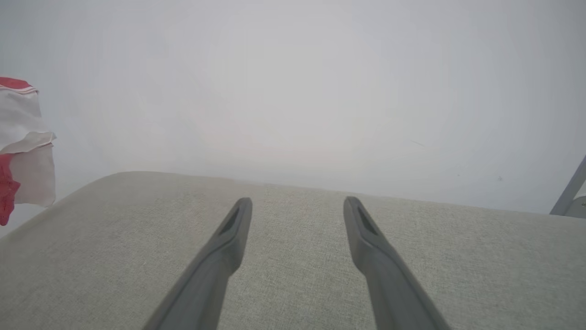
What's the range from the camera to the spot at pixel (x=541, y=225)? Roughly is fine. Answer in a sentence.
The z-distance from the camera to the spot at pixel (x=541, y=225) is 10 inches.
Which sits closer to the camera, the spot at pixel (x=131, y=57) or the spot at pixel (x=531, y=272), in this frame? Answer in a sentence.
From the camera's viewpoint, the closer of the spot at pixel (x=131, y=57) and the spot at pixel (x=531, y=272) is the spot at pixel (x=531, y=272).
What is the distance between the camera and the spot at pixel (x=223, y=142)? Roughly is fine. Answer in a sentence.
In this image, the depth of the spot at pixel (x=223, y=142) is roughly 22 inches.
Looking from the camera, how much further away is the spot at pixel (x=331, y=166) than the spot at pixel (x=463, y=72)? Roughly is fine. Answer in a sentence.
Behind the spot at pixel (x=463, y=72), at a greater camera distance, sits the spot at pixel (x=331, y=166), by 6 inches.
